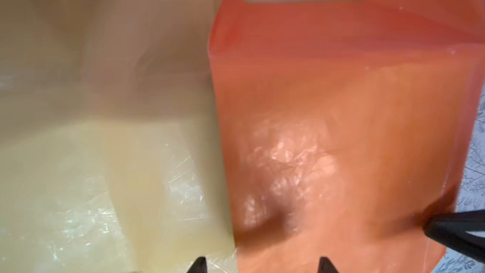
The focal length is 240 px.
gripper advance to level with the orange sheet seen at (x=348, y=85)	3.5 centimeters
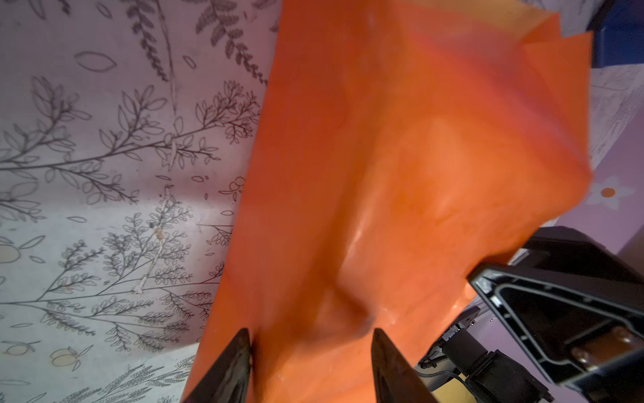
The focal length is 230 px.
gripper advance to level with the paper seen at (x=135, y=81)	3.6 centimeters
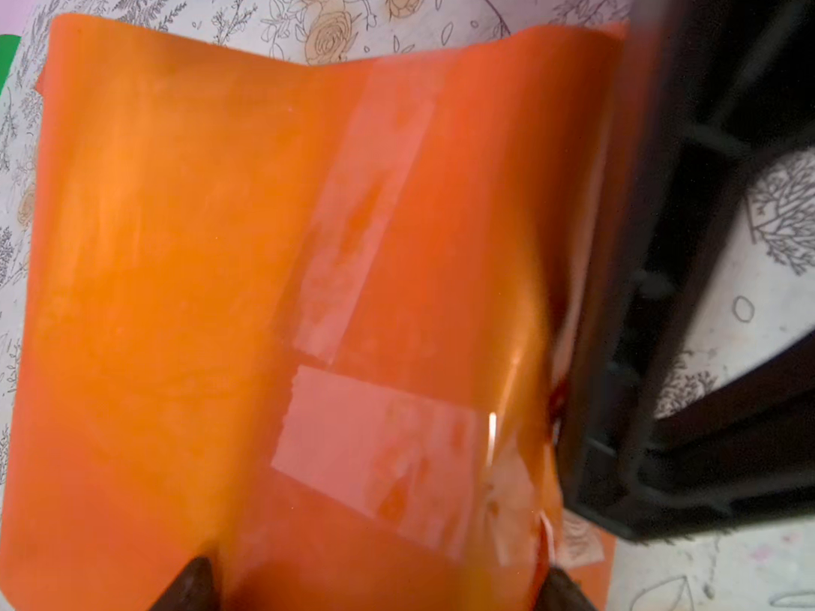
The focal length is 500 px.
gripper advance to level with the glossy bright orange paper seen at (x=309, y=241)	3.5 centimeters
